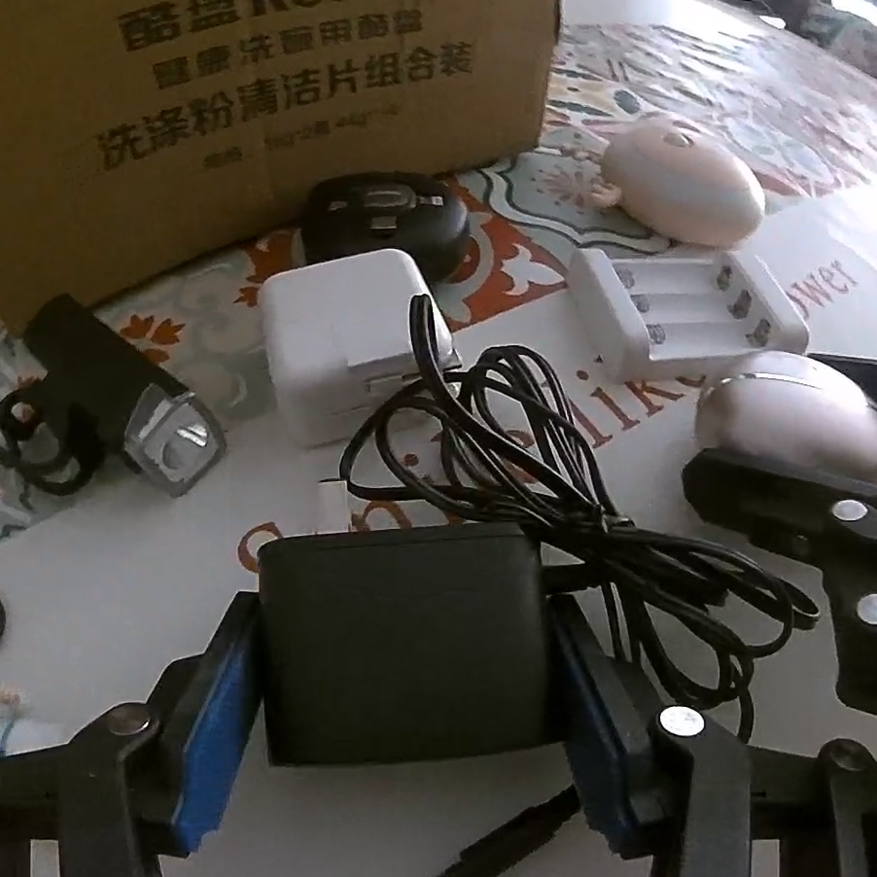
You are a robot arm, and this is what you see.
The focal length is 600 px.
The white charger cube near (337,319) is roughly 3 centimetres across.
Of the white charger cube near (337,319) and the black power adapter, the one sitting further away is the white charger cube.
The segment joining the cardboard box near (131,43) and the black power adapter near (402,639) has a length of 17 centimetres.
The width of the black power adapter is 5 centimetres.
